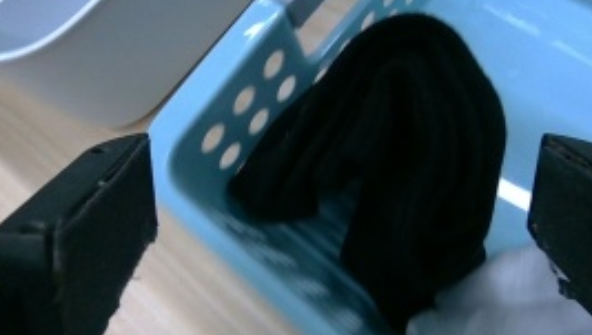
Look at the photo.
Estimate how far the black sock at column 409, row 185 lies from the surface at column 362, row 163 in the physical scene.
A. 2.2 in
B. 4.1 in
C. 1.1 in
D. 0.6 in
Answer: D
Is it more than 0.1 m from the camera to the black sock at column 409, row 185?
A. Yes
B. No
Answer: A
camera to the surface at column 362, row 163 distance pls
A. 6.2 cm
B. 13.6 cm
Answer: B
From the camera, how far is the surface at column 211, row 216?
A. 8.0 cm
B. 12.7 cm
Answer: B
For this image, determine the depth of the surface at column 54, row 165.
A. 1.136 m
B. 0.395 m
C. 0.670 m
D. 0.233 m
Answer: D
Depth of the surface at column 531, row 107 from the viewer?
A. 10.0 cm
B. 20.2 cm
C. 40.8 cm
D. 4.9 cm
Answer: B
